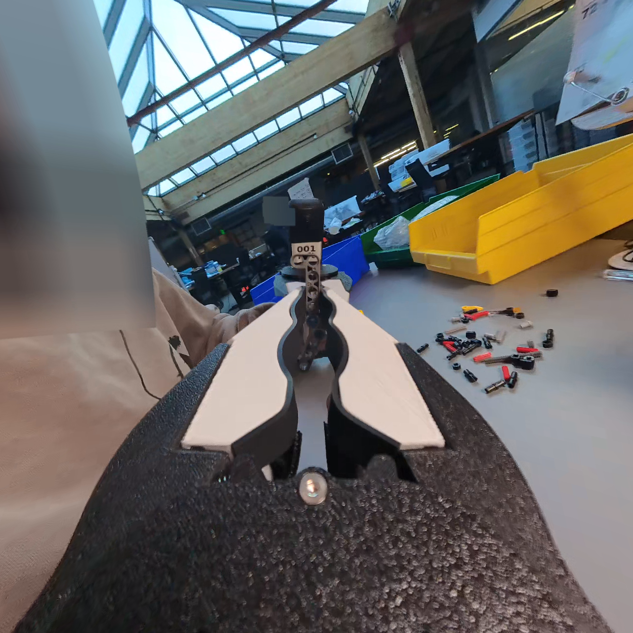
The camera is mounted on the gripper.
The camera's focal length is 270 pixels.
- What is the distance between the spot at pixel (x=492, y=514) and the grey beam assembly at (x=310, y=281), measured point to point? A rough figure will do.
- Approximately 115mm
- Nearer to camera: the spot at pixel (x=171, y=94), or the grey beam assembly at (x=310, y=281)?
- The grey beam assembly at (x=310, y=281)
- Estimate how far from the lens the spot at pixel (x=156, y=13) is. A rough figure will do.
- Approximately 4211mm
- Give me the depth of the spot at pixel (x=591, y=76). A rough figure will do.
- Approximately 272mm
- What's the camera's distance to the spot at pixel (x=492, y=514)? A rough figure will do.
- Approximately 52mm
